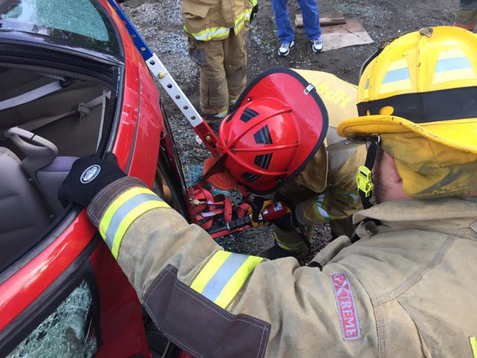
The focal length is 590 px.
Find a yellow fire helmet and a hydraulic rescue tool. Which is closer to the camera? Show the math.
Yellow fire helmet: at (421, 89), depth ≈ 110.4 cm
Hydraulic rescue tool: at (262, 217), depth ≈ 198.0 cm
Compare the depths: 110.4 < 198.0
Closer: yellow fire helmet
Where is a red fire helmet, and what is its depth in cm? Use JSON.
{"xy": [269, 134], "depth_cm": 156.6}
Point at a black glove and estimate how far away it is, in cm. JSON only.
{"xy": [89, 178], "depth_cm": 120.7}
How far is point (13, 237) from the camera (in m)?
1.47
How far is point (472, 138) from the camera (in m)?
1.04
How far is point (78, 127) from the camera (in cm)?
198.8
